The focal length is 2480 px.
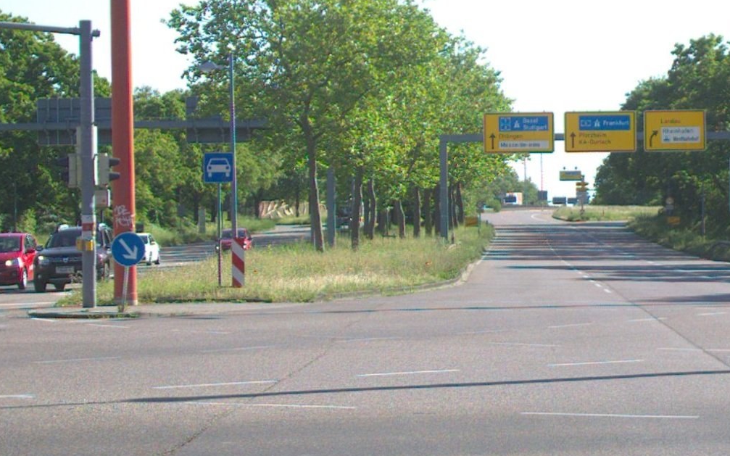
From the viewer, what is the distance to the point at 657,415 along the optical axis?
19995mm

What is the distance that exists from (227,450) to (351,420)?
8.32ft

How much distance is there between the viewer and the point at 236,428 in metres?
18.9

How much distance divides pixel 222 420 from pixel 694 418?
12.3ft

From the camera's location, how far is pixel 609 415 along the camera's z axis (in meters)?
20.1

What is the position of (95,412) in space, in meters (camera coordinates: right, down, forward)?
(-2.22, 1.51, 20.58)

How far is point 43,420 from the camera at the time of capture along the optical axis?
19.8m

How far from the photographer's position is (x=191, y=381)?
80.2ft

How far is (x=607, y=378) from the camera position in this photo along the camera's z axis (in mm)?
25101

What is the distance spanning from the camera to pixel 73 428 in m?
19.0

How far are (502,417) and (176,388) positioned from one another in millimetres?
4466

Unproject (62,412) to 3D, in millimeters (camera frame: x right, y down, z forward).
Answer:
(-2487, 1507, 20595)

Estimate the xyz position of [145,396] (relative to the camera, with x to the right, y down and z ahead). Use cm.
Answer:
(-196, 149, 2223)

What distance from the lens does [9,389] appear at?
23.4 m

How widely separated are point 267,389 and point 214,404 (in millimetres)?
1922

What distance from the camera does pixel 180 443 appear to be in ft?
58.2
